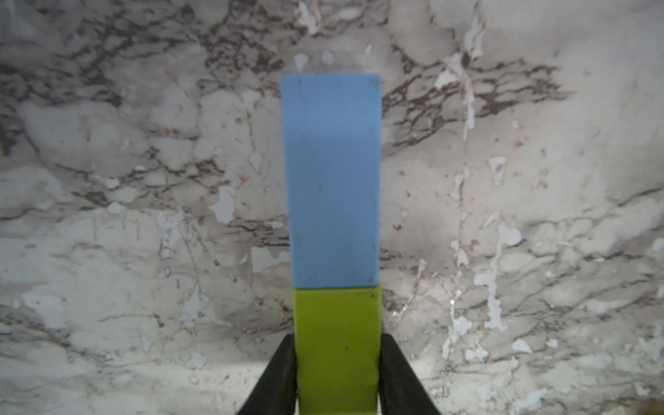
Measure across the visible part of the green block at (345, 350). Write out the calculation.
Real size ≈ 2.9 cm
Opposite edges: (295, 350), (380, 350)
Size in the image = 380 - 295 = 85 px
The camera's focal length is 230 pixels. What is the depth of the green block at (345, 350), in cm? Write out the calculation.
Distance = focal length × real size / size in the image = 230 × 2.9 / 85 = 7.8 cm
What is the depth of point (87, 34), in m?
0.075
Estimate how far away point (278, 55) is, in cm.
7.8
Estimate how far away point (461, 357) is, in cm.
10.4
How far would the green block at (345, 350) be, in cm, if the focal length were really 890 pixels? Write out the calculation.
Distance = focal length × real size / size in the image = 890 × 2.9 / 85 = 30.4 cm
